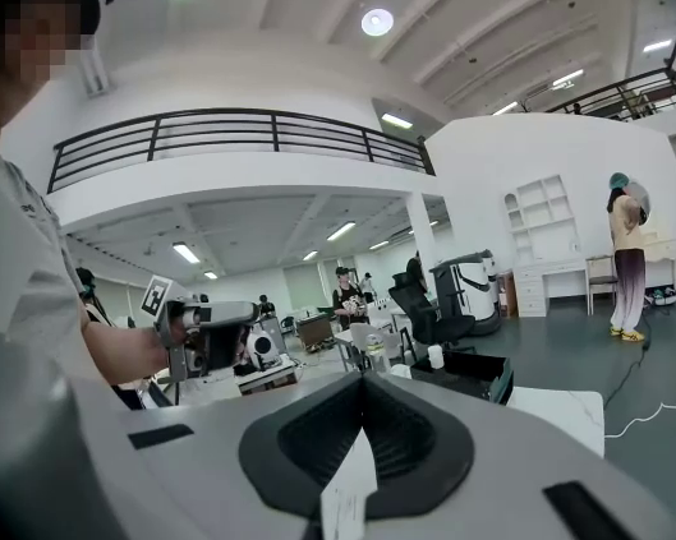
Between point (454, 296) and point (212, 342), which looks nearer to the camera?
point (212, 342)

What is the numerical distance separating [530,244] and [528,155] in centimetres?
132.7

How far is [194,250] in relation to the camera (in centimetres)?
357.6

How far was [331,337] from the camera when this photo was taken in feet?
14.953

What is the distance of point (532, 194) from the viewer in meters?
1.794

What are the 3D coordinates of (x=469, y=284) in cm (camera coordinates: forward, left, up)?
(199.8, -158.2, -16.5)

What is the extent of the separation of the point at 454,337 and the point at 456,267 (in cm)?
107.6

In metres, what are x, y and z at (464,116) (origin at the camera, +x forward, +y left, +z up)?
(4.686, -4.089, 5.315)

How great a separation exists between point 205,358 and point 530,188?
3.492 meters

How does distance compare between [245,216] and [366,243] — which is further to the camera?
[366,243]

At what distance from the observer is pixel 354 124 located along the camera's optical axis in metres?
2.760

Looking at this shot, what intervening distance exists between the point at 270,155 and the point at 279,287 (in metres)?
4.716

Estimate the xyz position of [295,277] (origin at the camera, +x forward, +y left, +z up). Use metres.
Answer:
(6.228, 1.367, -0.245)

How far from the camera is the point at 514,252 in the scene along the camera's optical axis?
2.203 m

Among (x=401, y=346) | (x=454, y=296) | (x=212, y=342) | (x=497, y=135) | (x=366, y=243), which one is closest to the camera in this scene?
(x=212, y=342)

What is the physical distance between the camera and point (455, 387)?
340 millimetres

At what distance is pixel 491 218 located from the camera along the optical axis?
246.4 centimetres

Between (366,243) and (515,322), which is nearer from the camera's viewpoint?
(515,322)

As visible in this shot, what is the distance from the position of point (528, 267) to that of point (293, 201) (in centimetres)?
347.7

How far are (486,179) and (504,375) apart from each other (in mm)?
3366

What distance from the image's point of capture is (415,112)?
3775 mm

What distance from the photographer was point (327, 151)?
2596 mm

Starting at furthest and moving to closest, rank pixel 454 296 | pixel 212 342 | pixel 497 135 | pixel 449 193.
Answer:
pixel 449 193 > pixel 497 135 > pixel 454 296 > pixel 212 342
